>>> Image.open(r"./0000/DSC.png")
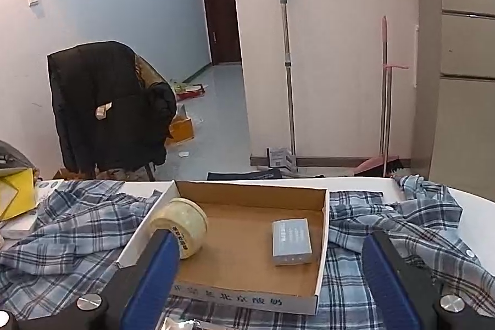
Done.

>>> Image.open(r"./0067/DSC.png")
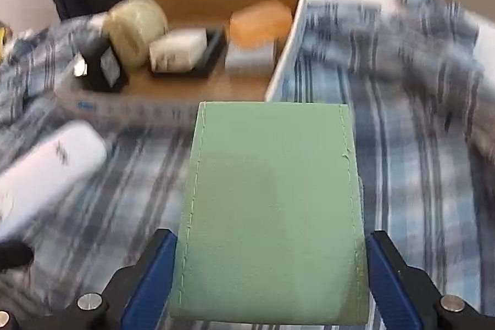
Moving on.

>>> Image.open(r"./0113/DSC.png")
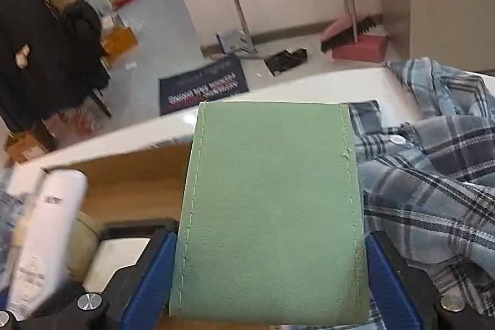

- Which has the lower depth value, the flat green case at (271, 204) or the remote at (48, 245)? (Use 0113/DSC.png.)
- the flat green case
